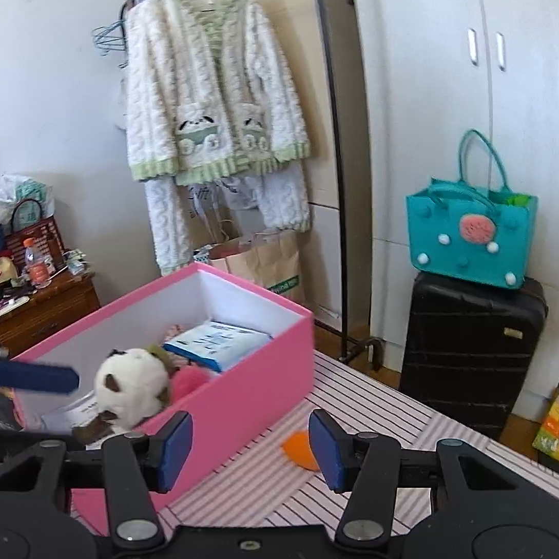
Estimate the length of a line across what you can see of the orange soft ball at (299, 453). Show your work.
True span ≈ 3.7 cm
Edges: (293, 433), (304, 468)
Apparent span = √((304 - 293)² + (468 - 433)²) = 37 px
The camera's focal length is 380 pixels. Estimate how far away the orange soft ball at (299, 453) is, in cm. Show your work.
Depth = focal length · true span / apparent span = 380 · 3.7 / 37 = 38.0 cm
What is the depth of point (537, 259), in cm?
79.6
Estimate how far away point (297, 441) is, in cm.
36.5
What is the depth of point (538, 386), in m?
0.951
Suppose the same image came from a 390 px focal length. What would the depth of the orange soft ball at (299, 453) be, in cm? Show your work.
Depth = focal length · true span / apparent span = 390 · 3.7 / 37 = 39.0 cm
